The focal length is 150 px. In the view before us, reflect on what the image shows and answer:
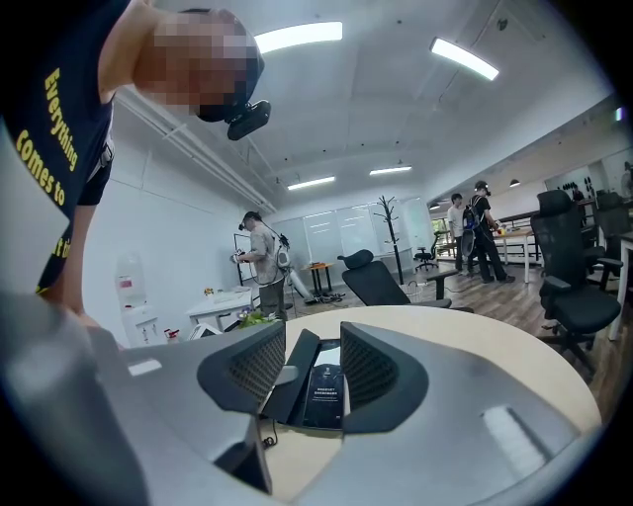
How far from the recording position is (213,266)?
225.8 cm

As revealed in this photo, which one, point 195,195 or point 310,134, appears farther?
point 310,134

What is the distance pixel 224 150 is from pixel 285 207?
2.536m

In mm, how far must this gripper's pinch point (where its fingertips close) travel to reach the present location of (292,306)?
3330

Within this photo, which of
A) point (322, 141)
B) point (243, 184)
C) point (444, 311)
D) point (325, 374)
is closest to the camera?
point (325, 374)

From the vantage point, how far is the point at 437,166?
342.2 cm

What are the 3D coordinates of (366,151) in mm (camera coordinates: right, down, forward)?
(1400, -2730, 3580)

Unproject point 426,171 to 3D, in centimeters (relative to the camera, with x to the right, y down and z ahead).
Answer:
(370.5, -263.9, 397.8)

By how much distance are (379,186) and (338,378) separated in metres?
5.396

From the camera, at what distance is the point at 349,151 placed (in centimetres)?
361.5

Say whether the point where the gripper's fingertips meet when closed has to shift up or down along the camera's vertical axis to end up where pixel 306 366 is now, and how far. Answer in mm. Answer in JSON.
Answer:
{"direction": "down", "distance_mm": 171}

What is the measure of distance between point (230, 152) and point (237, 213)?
145.5cm

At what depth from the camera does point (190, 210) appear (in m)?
1.938

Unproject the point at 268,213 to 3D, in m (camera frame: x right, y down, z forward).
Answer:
(-1.592, -1.230, 4.844)

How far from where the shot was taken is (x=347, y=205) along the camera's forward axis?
4.675m

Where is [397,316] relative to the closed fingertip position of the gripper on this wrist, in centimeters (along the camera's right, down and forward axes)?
(35.4, 23.1, 45.6)

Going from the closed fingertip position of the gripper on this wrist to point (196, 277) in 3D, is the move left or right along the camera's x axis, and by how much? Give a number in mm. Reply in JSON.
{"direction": "left", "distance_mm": 1757}

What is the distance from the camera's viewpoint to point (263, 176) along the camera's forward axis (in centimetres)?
384.6

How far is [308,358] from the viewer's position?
10.17 inches

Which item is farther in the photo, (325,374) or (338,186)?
(338,186)

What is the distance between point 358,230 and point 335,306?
107.42 inches

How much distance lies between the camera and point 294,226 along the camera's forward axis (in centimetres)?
478.8

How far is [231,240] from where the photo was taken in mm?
2949

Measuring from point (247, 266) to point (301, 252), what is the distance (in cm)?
210.8

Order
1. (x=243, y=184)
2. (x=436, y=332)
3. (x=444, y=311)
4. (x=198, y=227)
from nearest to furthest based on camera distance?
(x=436, y=332)
(x=444, y=311)
(x=198, y=227)
(x=243, y=184)

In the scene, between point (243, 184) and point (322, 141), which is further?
point (322, 141)

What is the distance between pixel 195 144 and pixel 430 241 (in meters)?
6.534
